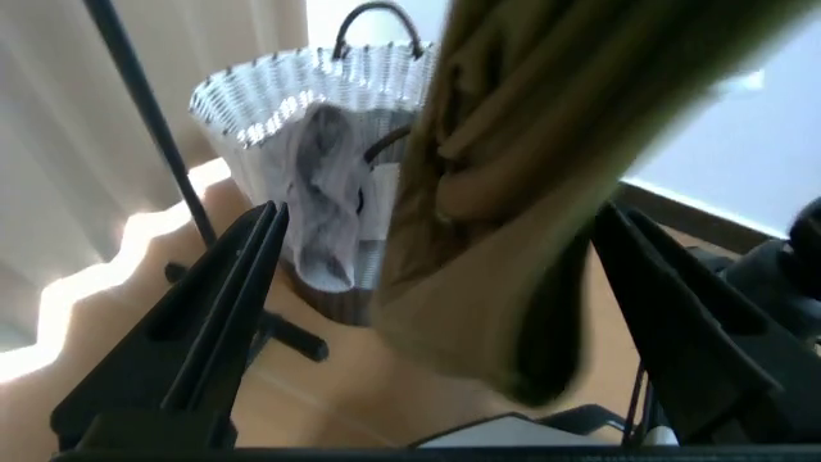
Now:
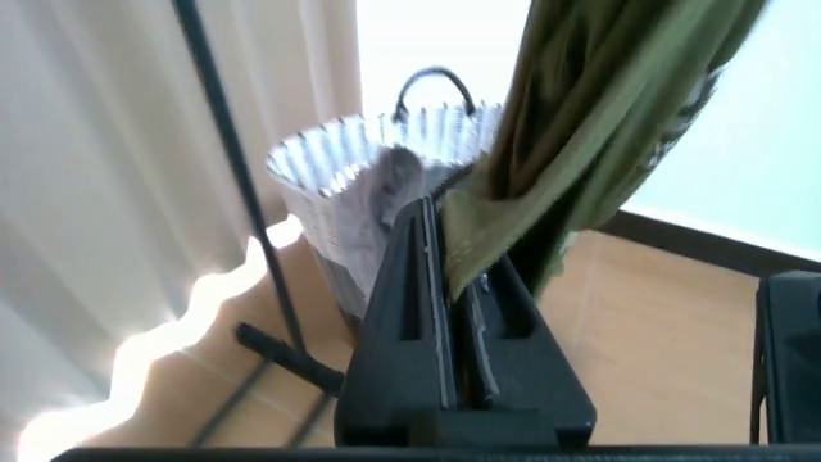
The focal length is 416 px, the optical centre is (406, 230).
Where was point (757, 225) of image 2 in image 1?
[684, 180]
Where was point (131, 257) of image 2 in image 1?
[41, 198]
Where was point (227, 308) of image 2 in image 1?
[157, 247]
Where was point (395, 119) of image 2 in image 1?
[335, 58]
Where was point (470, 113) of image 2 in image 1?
[416, 56]
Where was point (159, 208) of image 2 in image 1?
[70, 144]
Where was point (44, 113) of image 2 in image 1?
out of view
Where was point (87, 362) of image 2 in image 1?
[6, 309]
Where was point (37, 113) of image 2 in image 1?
out of view
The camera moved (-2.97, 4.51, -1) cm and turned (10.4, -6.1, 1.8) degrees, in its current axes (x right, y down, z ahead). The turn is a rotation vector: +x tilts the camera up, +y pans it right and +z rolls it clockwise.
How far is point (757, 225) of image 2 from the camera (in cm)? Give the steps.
In image 1: (684, 180)
Lens distortion: small
With the camera's turn undone = (684, 180) rotated by (-10.4, 6.1, -1.8) degrees = (750, 245)
Parallax in y = 245 − 225 = 20 px
Pixels from centre = 245 − 230 = 15 px
Depth = (focal length × move down − pixels from centre × move ahead) ÷ parallax = (416 × 4.51 − 15 × (-1)) ÷ 20 = (1876.16 − (-15)) ÷ 20 = 1891.16 ÷ 20 = 94.6 cm
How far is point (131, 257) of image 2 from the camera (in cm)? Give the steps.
In image 1: (41, 198)
Lens distortion: small
With the camera's turn undone = (41, 198) rotated by (-10.4, 6.1, -1.8) degrees = (112, 283)
Parallax in y = 283 − 257 = 26 px
Pixels from centre = 283 − 230 = 53 px
Depth = (focal length × move down − pixels from centre × move ahead) ÷ parallax = (416 × 4.51 − 53 × (-1)) ÷ 26 = (1876.16 − (-53)) ÷ 26 = 1929.16 ÷ 26 = 74.2 cm
